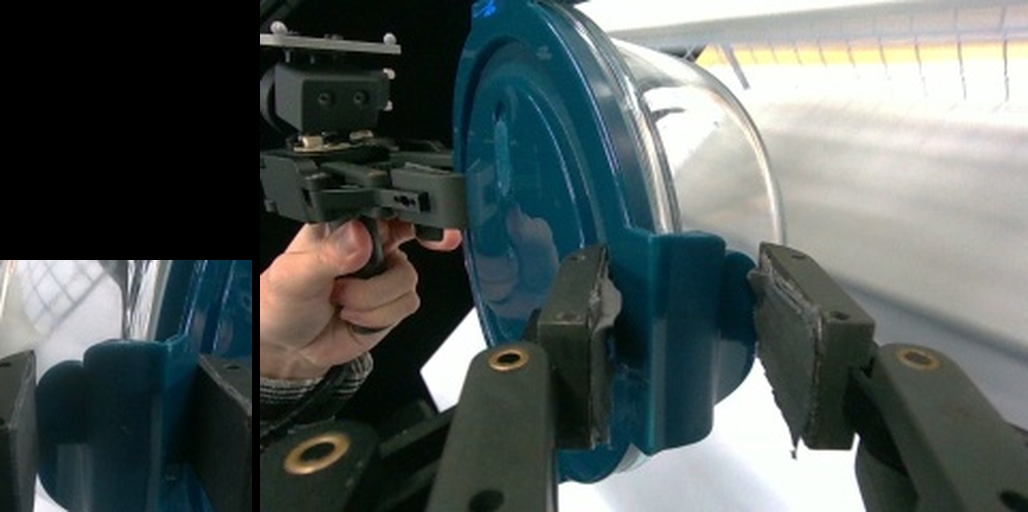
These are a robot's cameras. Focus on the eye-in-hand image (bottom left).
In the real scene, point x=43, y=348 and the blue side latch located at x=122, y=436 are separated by 3.7 cm, point to point.
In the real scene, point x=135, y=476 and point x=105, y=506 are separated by 1.1 cm, point to point.
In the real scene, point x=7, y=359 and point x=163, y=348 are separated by 3.7 cm, point to point.
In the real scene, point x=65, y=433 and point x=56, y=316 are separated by 3.3 cm, point to point.
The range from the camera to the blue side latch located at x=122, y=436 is 10.3 cm.
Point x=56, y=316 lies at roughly 12.3 cm from the camera.
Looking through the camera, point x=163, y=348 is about 9.7 cm away.
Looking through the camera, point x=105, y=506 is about 10.8 cm away.
